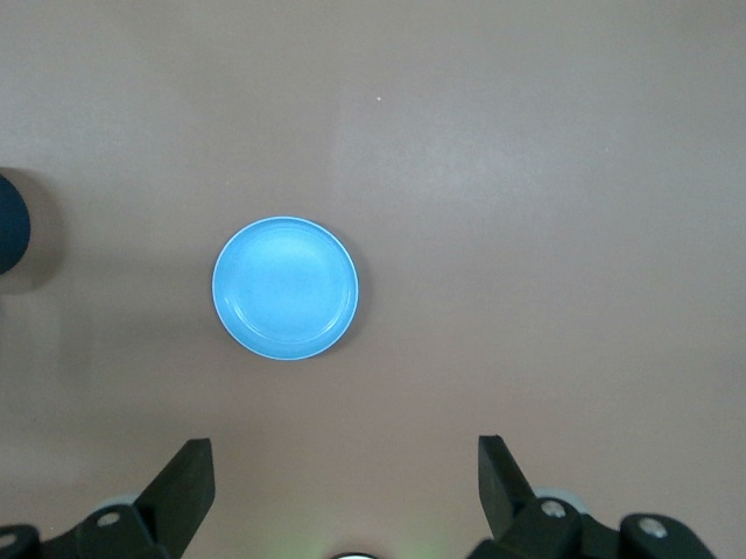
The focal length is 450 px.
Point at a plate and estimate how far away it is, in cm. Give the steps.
Location: (284, 288)
Edge pixels: (212, 288), (358, 288)
Size in the image = 358 - 212 = 146 px
Physical size ~ 20.0 cm
Distance from the camera = focal length * physical size / size in the image = 450 * 20.0 / 146 = 61.6 cm
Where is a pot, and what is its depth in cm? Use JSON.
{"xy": [9, 221], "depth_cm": 58.2}
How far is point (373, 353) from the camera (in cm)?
65.3
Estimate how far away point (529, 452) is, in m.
0.678
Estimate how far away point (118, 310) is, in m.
0.643
